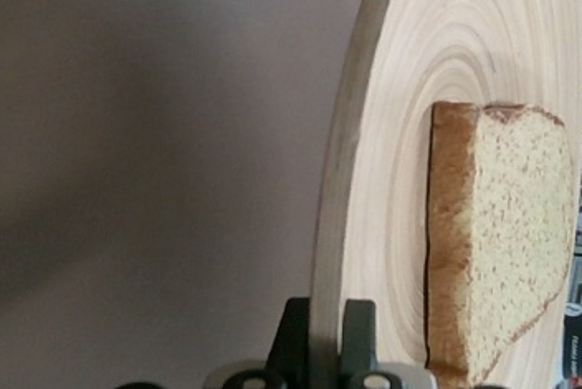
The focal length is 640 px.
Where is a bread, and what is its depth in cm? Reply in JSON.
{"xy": [501, 194], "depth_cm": 27.4}
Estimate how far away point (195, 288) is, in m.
0.34
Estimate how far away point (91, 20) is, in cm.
26.3
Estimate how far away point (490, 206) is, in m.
0.26
